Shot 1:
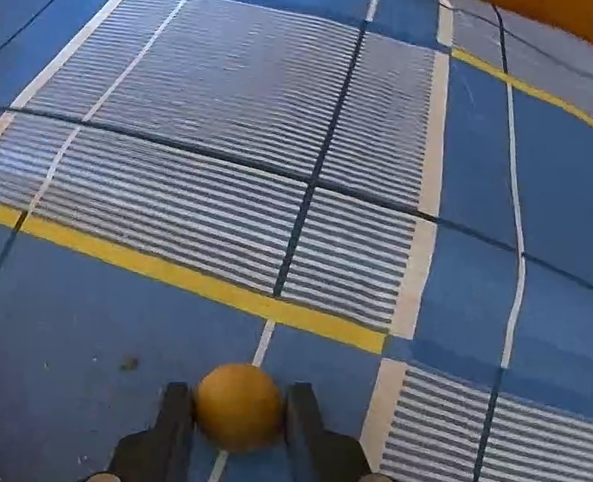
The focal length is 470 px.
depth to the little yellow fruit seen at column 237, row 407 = 110 millimeters
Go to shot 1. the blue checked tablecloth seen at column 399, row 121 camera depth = 183 millimeters
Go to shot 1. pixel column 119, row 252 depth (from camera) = 143 millimeters
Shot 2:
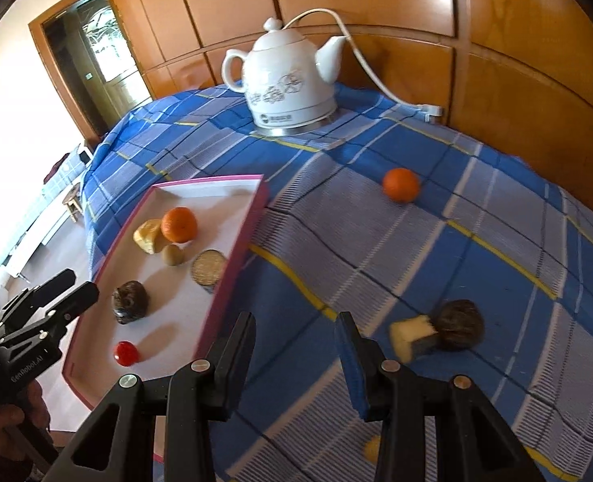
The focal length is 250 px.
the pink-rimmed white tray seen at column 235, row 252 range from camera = 219 millimeters
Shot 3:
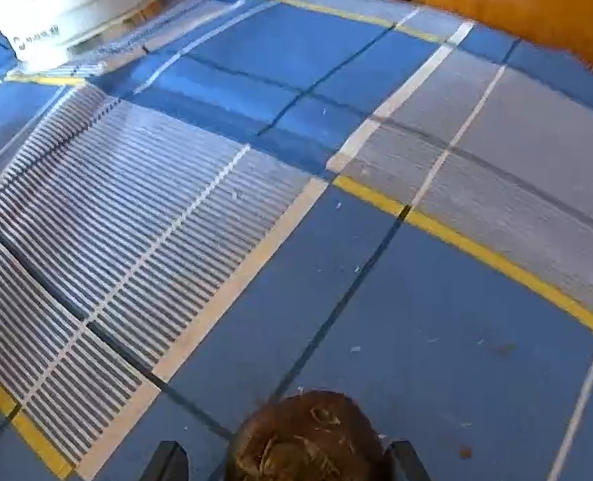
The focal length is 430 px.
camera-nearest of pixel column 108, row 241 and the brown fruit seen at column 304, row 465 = The brown fruit seen at column 304, row 465
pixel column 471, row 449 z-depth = 116 millimeters
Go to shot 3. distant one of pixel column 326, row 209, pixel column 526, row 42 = Pixel column 526, row 42
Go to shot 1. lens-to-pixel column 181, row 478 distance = 90 millimeters
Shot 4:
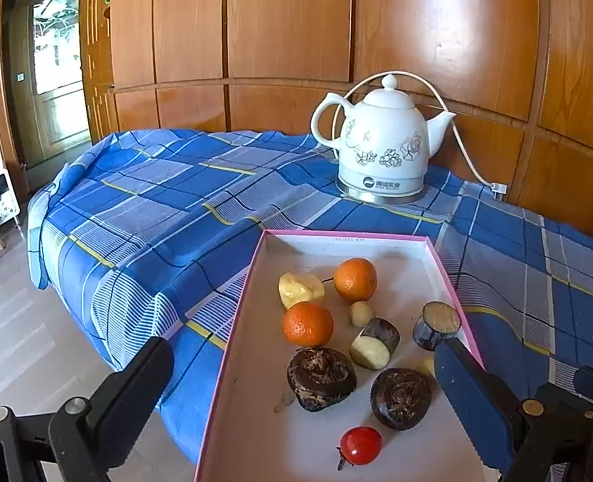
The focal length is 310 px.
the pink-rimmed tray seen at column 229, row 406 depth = 194 millimeters
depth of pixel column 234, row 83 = 776 millimeters
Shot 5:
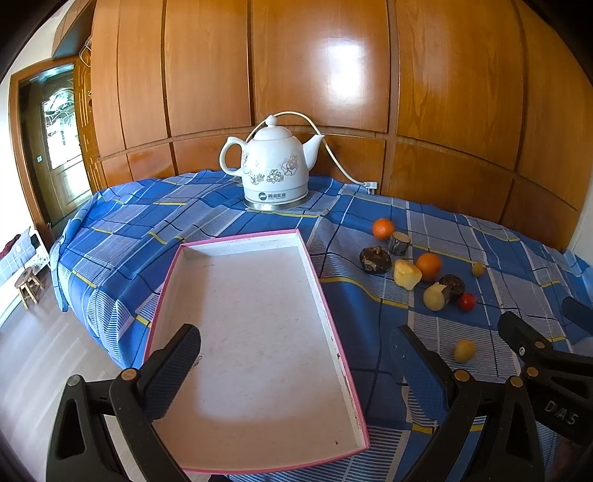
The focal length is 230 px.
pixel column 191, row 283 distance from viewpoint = 292 millimeters
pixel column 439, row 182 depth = 487 millimeters
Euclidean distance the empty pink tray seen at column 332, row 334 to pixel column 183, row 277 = 222 millimeters
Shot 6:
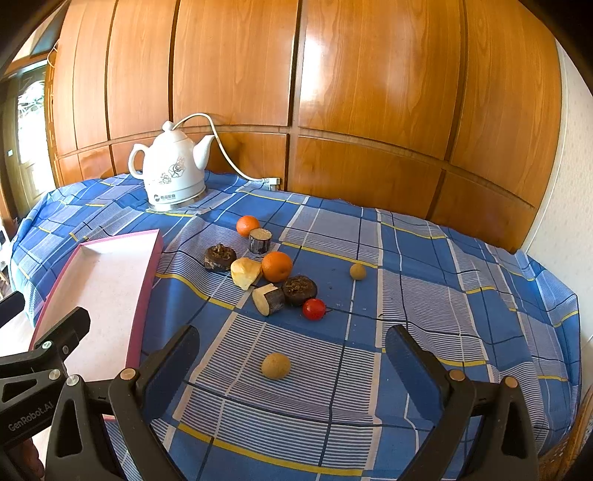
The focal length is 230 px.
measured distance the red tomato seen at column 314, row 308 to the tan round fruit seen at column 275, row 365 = 85 millimeters
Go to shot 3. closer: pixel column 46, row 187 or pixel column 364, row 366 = Pixel column 364, row 366
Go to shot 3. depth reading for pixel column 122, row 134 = 212 millimeters
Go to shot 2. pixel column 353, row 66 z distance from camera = 402 millimeters
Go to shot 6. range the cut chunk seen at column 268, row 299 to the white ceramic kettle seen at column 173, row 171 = 355 millimeters
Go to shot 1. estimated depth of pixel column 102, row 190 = 153 millimeters
